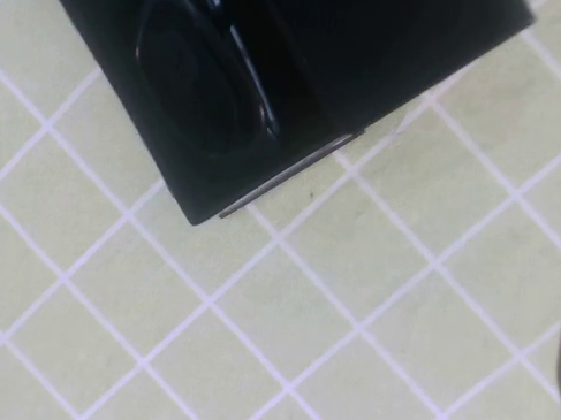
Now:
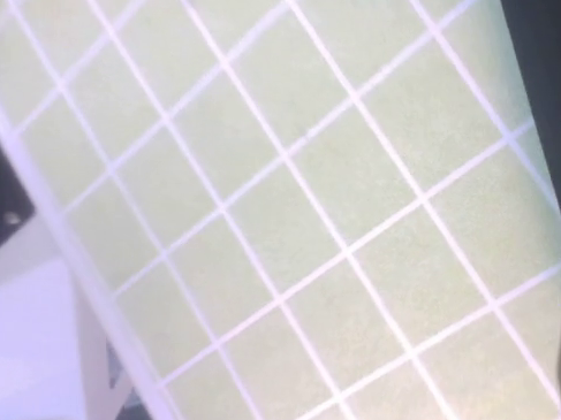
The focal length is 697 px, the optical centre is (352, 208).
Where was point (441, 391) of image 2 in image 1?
[99, 305]
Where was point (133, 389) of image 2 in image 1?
out of view
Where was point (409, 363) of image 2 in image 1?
[65, 286]
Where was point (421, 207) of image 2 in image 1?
[47, 135]
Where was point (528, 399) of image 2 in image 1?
[174, 293]
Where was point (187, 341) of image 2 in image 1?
out of view
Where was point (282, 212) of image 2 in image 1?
out of view
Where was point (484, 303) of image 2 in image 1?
[121, 214]
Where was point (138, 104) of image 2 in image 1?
out of view
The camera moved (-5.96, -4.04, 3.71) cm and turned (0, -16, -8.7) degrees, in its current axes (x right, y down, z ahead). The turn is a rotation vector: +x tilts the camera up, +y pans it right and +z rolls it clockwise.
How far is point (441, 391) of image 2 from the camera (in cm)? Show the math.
Match in image 1: (99, 305)
Lens distortion: small
With the camera's turn undone = (99, 305) rotated by (0, 16, 8.7) degrees = (292, 276)
Disparity in x = 292 - 441 = -149 px
Pixels from centre = 292 - 352 = -60 px
Depth = (focal length × move right - pixels from centre × move ahead) / disparity = (697 × (-5.96) - (-60) × 3.71) / (-149) = (-4154.12 - (-222.6)) / (-149) = -3931.52 / (-149) = 26.4 cm
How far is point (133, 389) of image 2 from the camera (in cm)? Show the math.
Match in image 1: out of view, so can't triangulate
Depth ≈ 34.5 cm
